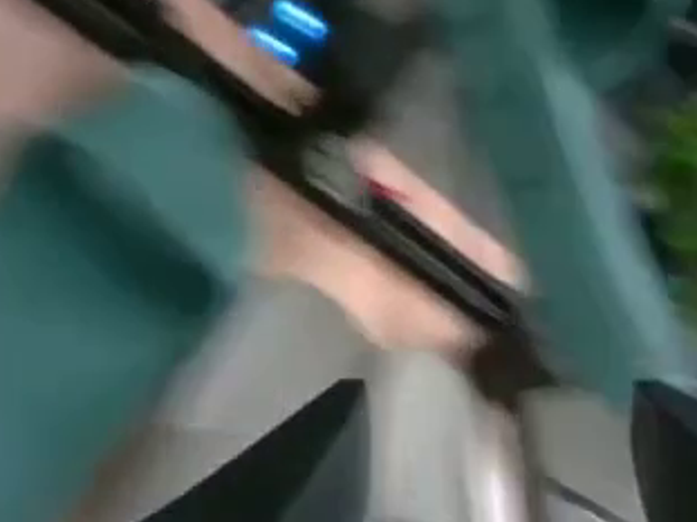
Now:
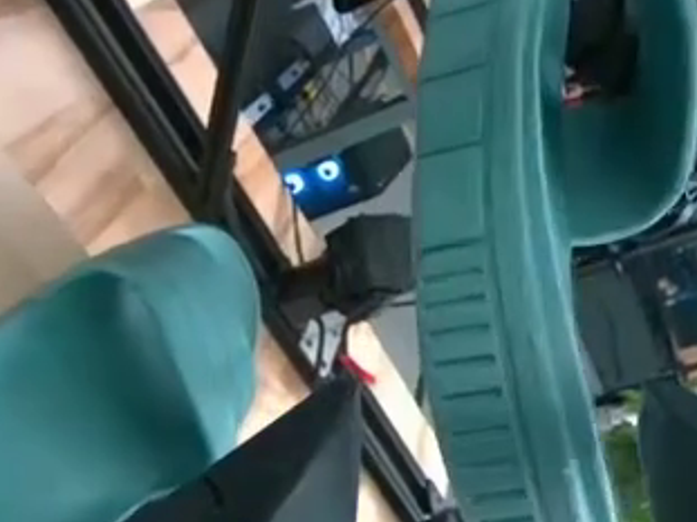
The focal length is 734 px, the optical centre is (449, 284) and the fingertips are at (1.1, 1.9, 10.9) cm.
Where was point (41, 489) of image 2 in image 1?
[59, 367]
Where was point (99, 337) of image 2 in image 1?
[71, 208]
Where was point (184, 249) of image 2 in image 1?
[142, 102]
